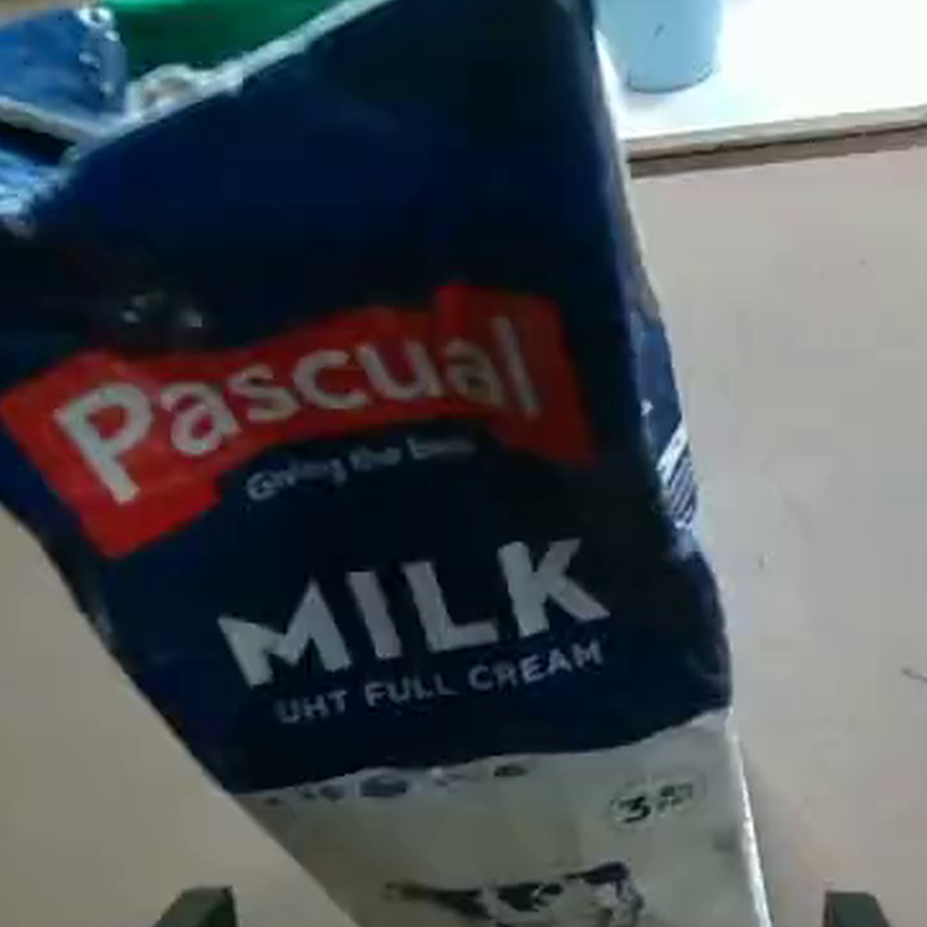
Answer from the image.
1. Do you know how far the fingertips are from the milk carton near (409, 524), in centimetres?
7.9 centimetres in a straight line.
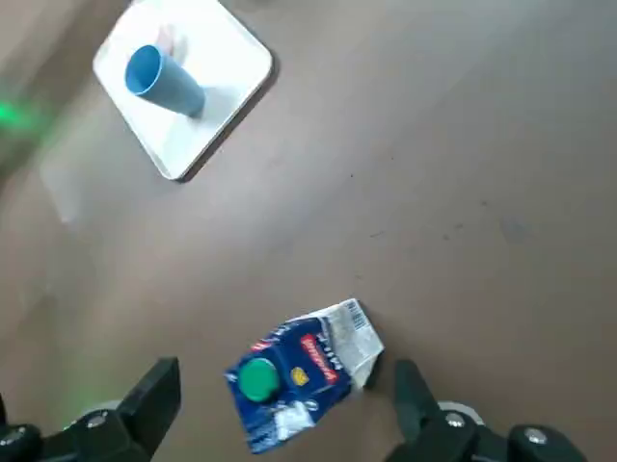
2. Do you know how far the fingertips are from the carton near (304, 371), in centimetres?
15.7 centimetres in a straight line.
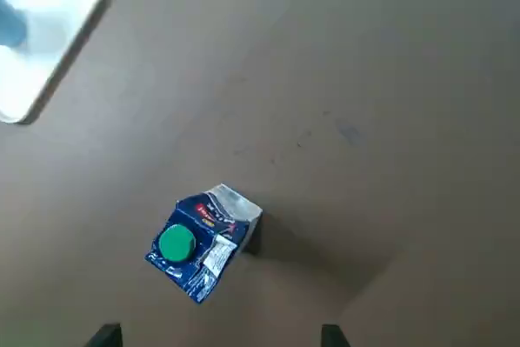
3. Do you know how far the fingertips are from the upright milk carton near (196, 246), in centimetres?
16.1 centimetres in a straight line.
